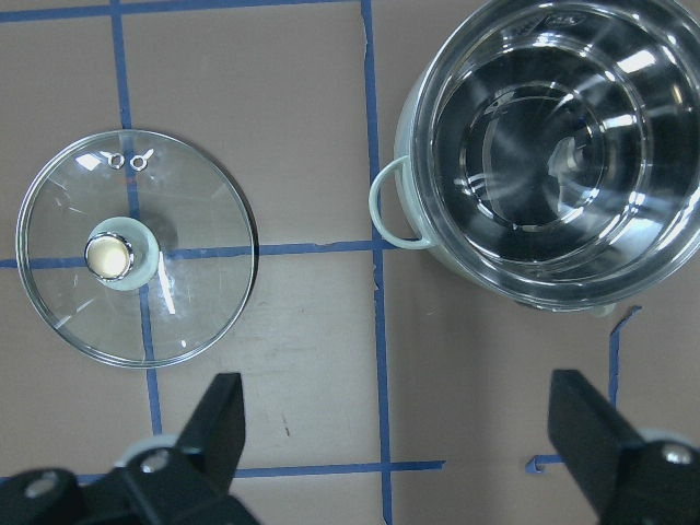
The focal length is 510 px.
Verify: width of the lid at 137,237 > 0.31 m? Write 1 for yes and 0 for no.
0
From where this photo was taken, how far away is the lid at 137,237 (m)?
0.465 m
